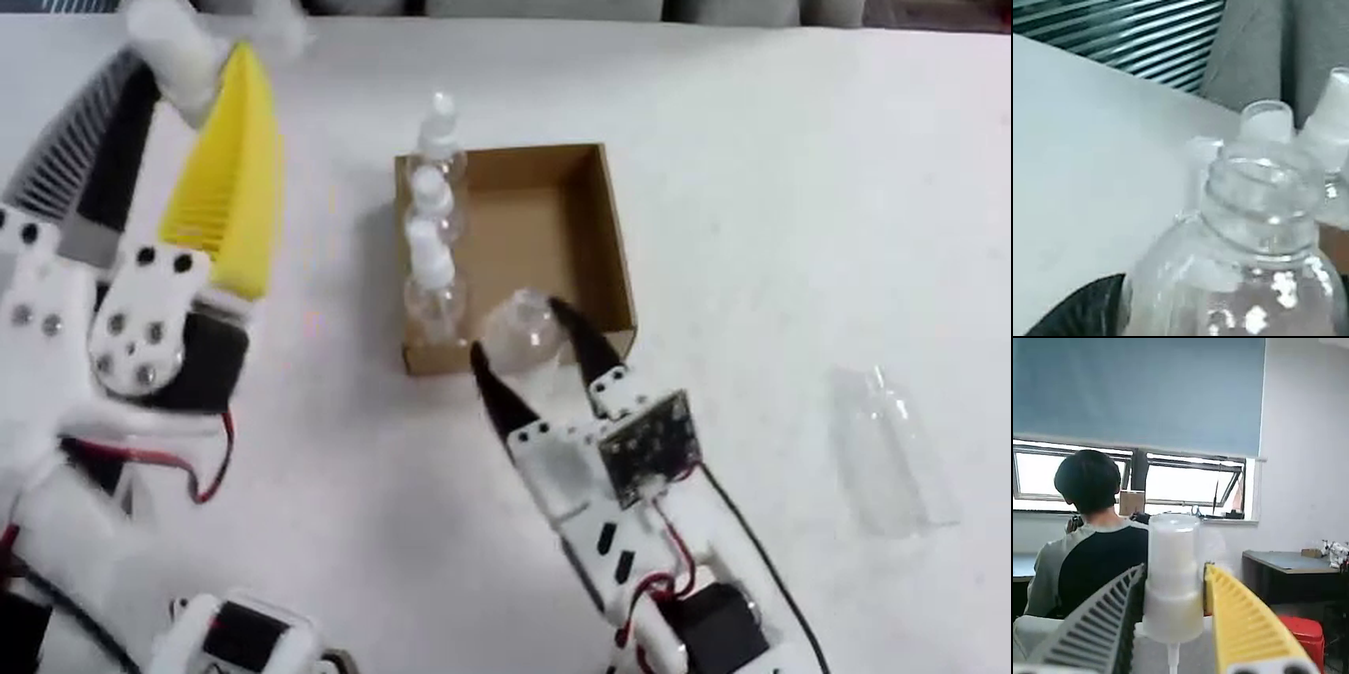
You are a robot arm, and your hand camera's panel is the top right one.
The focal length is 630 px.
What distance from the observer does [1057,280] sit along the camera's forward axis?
0.372 meters

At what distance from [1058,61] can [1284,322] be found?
22.83 inches

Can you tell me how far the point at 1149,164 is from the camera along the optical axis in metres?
0.495

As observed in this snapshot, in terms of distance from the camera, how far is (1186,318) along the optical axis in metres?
0.111

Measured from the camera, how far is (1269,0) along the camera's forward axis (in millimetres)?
507

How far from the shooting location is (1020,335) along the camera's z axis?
333 mm

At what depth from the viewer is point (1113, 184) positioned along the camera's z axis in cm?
46.7

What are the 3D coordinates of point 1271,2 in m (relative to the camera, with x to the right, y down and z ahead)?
(0.073, -0.132, 0.508)

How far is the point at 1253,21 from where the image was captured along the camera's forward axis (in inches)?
20.75

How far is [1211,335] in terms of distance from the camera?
0.111m

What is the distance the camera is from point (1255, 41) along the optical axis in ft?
1.786

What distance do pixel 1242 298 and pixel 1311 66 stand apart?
449mm

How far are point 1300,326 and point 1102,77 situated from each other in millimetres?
546

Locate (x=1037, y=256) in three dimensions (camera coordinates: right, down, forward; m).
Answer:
(-0.086, 0.053, 0.390)

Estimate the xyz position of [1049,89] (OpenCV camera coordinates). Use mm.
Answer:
(-119, -71, 596)

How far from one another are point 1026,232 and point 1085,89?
223 millimetres
